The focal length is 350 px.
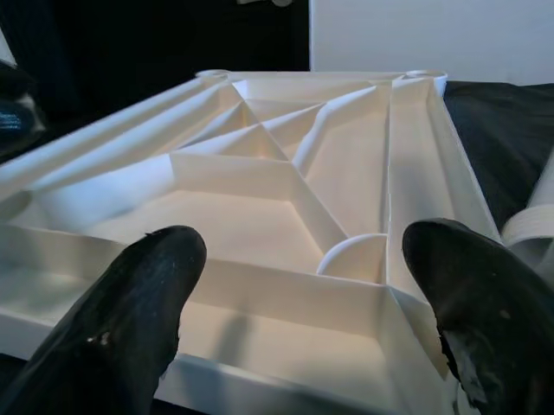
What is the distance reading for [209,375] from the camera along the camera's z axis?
4.45 inches

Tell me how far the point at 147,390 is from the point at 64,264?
0.132 metres

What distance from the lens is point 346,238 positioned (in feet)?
0.535

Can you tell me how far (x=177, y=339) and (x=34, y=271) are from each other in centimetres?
14.4

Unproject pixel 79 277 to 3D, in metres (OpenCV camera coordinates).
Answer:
(-0.096, 0.037, 0.171)

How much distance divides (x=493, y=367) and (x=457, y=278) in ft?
0.059

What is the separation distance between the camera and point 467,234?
82 millimetres

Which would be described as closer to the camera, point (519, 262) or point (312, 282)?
point (519, 262)

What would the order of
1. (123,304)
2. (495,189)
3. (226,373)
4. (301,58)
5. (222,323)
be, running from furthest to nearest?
1. (301,58)
2. (495,189)
3. (222,323)
4. (226,373)
5. (123,304)

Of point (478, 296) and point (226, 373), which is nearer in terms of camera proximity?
point (478, 296)

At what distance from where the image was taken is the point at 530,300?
6.1cm

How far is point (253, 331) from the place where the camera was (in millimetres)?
150

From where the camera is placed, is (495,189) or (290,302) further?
(495,189)

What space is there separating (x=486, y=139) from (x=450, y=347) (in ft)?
0.960

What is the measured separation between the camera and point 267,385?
10.8 cm

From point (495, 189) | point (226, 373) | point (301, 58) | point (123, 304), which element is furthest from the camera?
point (301, 58)

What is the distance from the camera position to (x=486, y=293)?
6.7 cm

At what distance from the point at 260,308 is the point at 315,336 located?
26 mm

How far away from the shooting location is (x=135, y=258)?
0.238 feet

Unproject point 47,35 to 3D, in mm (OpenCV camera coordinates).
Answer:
(-534, -388, 819)

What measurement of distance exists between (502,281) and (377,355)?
84mm

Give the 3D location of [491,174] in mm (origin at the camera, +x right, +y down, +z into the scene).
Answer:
(149, -20, 243)

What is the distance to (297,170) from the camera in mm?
208
